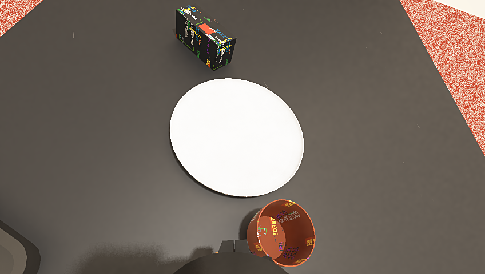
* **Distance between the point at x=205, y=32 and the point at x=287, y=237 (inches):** 13
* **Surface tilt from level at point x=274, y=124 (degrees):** 0
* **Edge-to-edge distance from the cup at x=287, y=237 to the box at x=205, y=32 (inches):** 10
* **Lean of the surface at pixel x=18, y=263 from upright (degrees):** 90
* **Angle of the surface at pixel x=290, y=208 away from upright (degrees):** 1
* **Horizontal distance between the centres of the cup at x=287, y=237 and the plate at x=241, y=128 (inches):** 6
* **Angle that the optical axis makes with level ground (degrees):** 57
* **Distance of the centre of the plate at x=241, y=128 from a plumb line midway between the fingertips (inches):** 7
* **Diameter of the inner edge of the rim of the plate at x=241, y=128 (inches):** 8
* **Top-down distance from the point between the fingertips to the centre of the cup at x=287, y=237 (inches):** 3
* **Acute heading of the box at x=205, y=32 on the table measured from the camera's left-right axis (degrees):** 43
